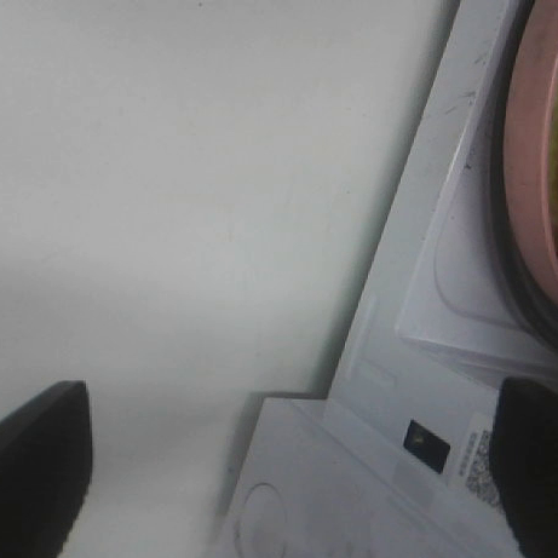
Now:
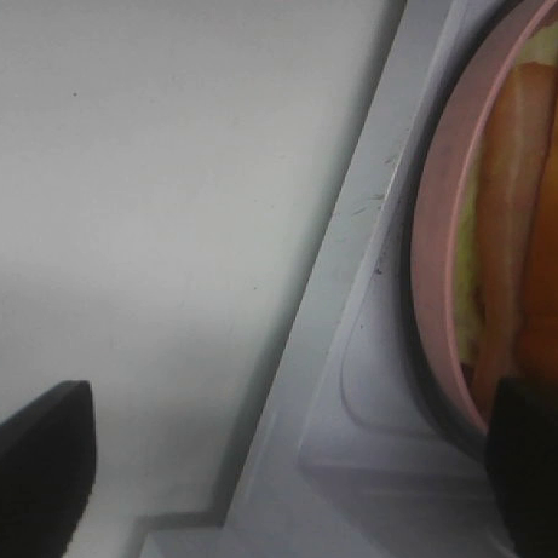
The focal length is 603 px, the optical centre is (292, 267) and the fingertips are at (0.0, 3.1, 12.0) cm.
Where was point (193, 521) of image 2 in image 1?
[299, 395]
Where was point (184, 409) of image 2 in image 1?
[288, 299]
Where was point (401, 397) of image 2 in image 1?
[489, 290]
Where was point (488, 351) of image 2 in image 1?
out of view
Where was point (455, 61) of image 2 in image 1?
out of view
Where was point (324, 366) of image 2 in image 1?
[420, 252]
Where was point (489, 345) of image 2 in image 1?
out of view
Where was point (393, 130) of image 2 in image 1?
[482, 31]
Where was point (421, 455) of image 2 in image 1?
[509, 342]
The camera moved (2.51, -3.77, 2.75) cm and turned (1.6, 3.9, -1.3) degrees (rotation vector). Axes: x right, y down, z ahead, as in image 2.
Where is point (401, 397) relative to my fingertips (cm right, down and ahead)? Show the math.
Match in image 1: (489, 290)
Lens distortion: small
With the camera's turn undone = (489, 290) rotated by (-1.6, -3.9, 1.3) degrees = (444, 310)
Parallax in y = 310 − 397 = -87 px
Pixels from centre = 310 − 267 = 43 px
Depth = (focal length × move down − pixels from centre × move ahead) / parallax = (603 × (-3.77) − 43 × 2.75) / (-87) = (-2273.31 − 118.25) / (-87) = -2391.56 / (-87) = 27.5 cm
Right of the camera = (x − centre x) × depth / focal length = (401 − 292) × 27.5 / 603 = 5.0 cm
Down from the camera = (y − centre y) × depth / focal length = (397 − 267) × 27.5 / 603 = 5.9 cm
Offset = (right, down, depth) − fingertips = (5.0, 5.9, 27.5) − (0.0, 3.1, 12.0) = (5.0, 2.8, 15.5) cm
Would the fingertips close on that exact spot? no
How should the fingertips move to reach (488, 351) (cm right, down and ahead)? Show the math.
Match in image 1: out of view, so can't triangulate
Depth ≈ 25.2 cm
Right of the camera = (x − centre x) × depth / focal length = (488 − 292) × 25.2 / 603 = 8.2 cm
Down from the camera = (y − centre y) × depth / focal length = (351 − 267) × 25.2 / 603 = 3.5 cm
Offset = (right, down, depth) − fingertips = (8.2, 3.5, 25.2) − (0.0, 3.1, 12.0) = (8.2, 0.4, 13.2) cm
Would the fingertips close on that exact spot? no
